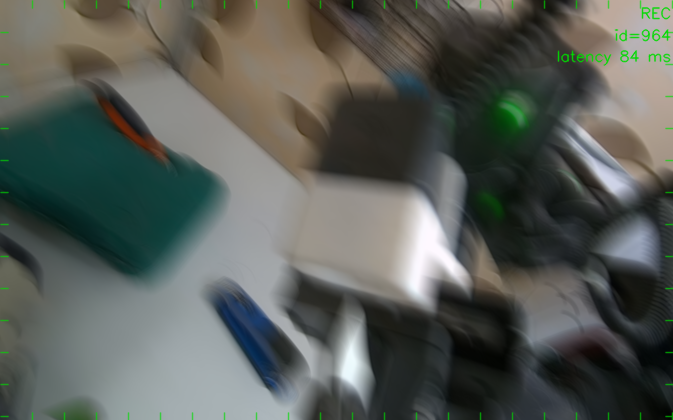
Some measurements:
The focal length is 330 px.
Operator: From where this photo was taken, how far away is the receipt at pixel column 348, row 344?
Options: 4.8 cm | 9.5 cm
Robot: 9.5 cm
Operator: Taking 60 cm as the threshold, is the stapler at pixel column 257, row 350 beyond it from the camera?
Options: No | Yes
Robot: No
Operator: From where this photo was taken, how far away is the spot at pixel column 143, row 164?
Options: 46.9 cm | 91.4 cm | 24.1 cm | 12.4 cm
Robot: 46.9 cm
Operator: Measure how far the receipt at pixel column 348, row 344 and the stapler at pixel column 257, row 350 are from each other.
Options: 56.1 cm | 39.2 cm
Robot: 39.2 cm
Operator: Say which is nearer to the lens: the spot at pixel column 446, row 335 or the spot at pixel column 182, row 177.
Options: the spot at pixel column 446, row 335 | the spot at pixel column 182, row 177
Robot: the spot at pixel column 446, row 335
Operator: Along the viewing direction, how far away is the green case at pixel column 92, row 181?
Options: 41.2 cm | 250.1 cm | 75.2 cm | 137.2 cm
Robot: 41.2 cm
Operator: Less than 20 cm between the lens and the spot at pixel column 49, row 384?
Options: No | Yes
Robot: No
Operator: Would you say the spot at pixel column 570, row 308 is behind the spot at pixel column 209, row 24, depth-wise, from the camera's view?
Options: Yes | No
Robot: No
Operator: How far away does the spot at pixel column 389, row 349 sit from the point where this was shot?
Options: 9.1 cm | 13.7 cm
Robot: 13.7 cm
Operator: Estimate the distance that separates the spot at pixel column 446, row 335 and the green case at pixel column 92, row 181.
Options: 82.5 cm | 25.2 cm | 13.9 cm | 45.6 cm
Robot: 45.6 cm
